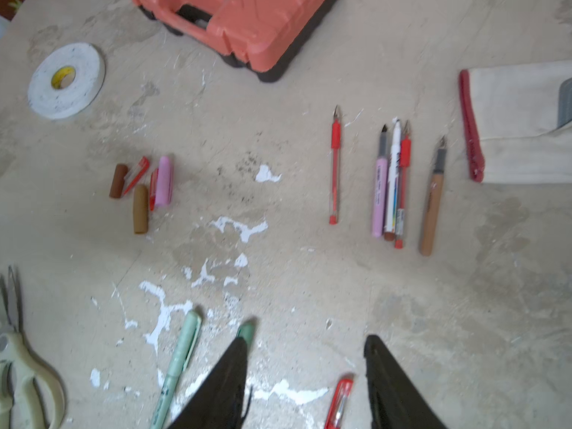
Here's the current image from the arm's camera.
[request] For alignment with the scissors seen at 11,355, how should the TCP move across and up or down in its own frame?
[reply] Move 319mm left and 170mm down.
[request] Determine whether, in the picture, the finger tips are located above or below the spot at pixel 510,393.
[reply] The finger tips appear above the spot at pixel 510,393 in the picture.
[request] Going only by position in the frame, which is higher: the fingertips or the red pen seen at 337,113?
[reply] The red pen seen at 337,113 is higher in the frame.
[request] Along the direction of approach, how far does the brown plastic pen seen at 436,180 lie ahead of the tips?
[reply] 181mm ahead.
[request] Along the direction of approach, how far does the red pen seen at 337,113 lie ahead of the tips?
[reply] 261mm ahead.
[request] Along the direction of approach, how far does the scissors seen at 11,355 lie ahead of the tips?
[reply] 120mm ahead.
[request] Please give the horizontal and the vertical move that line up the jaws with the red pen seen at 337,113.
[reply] You'd go 46mm right and 46mm up.
